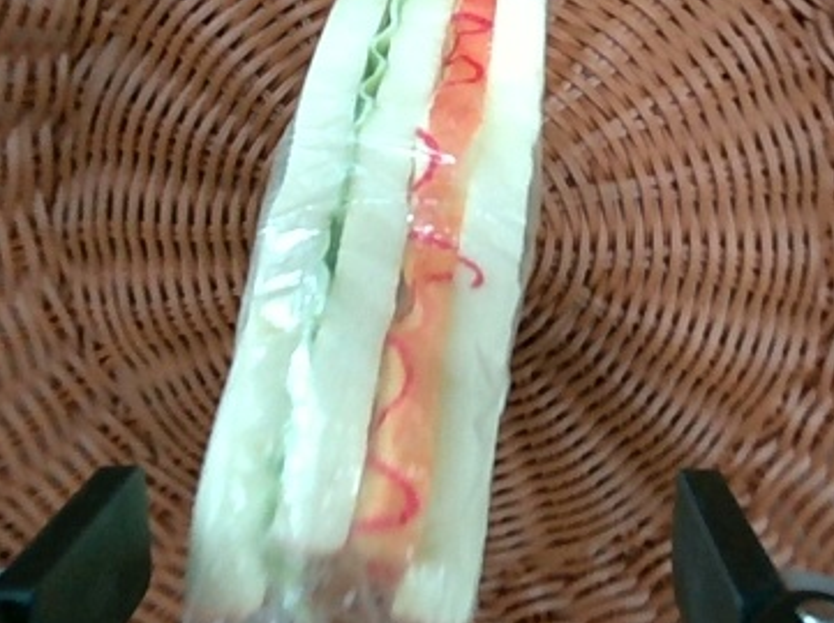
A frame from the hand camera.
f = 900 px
Relative to the end effector, the basket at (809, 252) falls on the right.
The fingertips would draw level with the basket after a forward move of 3.5 inches.
